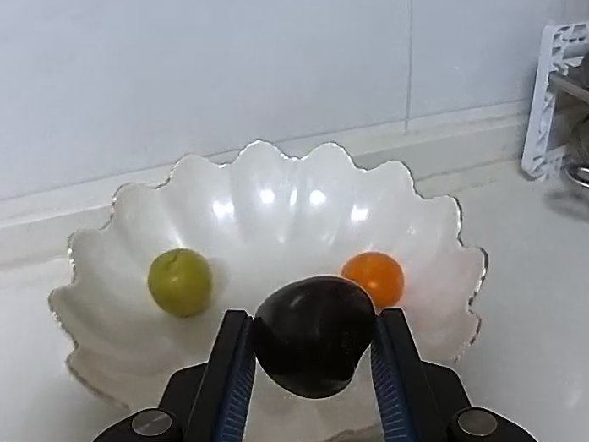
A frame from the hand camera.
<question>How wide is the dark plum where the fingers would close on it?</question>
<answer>2.6 cm</answer>
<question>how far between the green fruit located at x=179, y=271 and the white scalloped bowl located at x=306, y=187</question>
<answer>13.8 cm</answer>
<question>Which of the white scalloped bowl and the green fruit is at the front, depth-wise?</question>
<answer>The green fruit</answer>
